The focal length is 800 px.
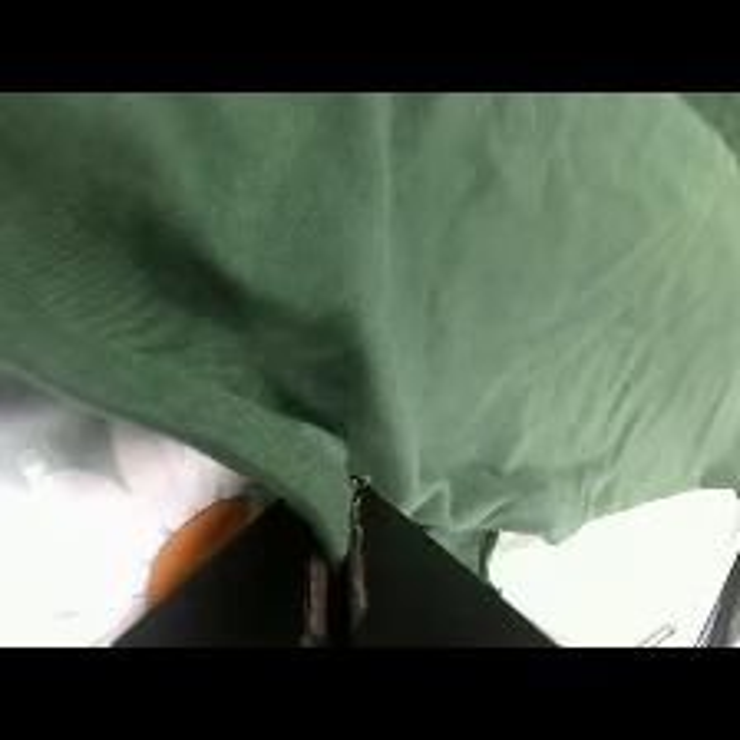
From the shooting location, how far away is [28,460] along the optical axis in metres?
0.152

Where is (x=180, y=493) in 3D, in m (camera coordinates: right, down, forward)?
(-0.038, 0.026, 0.185)

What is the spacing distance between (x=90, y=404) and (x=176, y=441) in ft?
0.082

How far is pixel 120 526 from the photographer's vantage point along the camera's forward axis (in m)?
0.175

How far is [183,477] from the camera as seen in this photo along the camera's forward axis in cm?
18.4

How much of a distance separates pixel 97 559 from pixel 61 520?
16mm

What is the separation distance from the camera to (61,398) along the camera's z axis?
15.1 cm

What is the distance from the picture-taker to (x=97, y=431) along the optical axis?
160mm

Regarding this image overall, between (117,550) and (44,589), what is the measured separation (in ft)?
0.057

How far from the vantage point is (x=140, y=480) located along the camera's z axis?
17.4cm

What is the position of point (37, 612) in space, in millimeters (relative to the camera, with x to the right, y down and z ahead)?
(-65, 49, 168)

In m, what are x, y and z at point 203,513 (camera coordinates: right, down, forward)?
(-0.035, 0.032, 0.193)

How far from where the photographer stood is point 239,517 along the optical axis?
7.98 inches

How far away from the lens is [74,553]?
0.169 metres

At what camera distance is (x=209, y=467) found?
18.8cm
